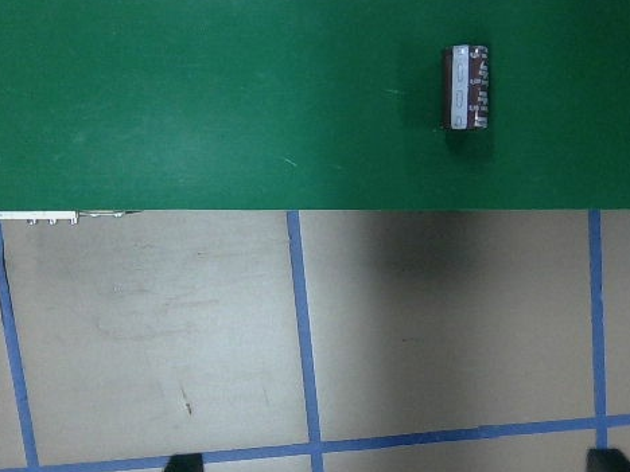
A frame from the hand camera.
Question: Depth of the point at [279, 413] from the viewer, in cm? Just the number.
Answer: 52.4

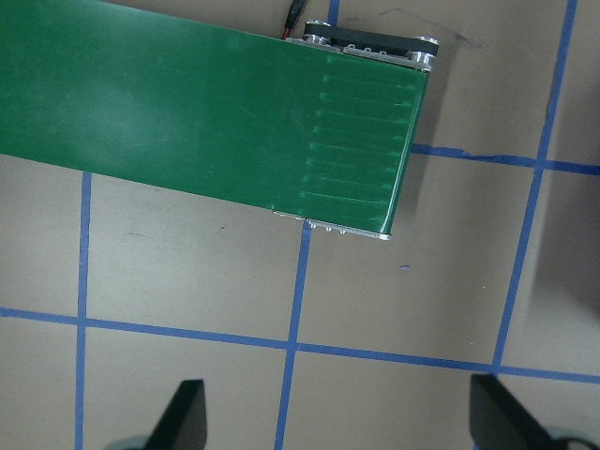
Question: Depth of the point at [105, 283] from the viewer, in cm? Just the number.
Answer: 50.0

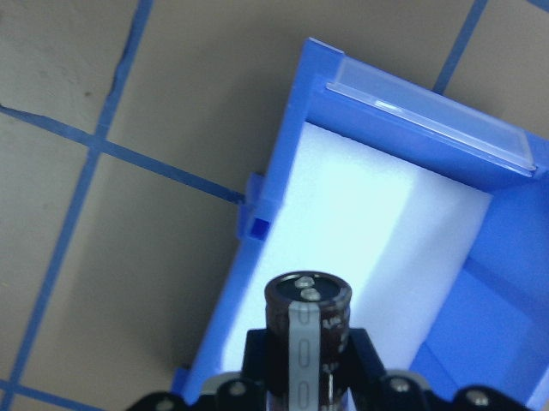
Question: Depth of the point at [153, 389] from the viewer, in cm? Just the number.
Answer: 39.2

